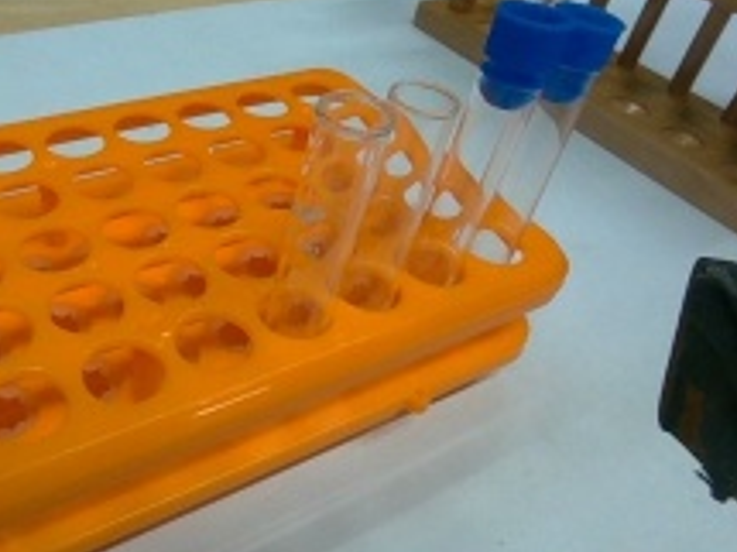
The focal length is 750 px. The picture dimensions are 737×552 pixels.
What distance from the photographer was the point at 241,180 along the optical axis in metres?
0.217

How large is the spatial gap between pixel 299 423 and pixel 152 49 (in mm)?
253

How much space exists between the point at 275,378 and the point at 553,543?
0.308 ft

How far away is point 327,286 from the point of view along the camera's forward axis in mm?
175

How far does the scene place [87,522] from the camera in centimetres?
15.6

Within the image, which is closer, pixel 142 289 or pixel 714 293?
pixel 714 293

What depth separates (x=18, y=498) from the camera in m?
0.135

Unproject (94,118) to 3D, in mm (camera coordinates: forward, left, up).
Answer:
(225, 87, 50)

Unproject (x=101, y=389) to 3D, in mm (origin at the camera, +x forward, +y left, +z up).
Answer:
(163, 61, -26)

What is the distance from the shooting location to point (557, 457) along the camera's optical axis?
233 mm

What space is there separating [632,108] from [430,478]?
24.8 cm

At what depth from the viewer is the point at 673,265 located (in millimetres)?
320

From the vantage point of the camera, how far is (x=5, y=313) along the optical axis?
161mm

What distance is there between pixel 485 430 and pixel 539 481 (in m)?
0.020

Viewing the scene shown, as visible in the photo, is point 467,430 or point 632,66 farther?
point 632,66

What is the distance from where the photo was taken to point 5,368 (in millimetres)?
149

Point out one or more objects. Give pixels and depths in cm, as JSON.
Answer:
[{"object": "orange rack", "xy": [22, 293], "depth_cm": 16.6}]

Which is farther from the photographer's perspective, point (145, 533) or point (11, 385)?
point (145, 533)
